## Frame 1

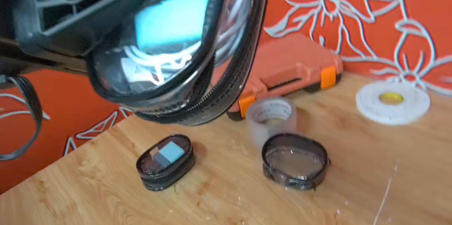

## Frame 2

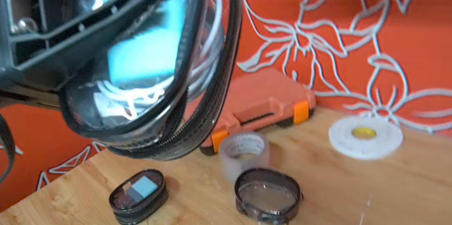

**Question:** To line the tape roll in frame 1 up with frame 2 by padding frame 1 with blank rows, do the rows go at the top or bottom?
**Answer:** top

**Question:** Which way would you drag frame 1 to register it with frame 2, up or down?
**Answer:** down

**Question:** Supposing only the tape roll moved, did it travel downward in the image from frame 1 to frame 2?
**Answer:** yes

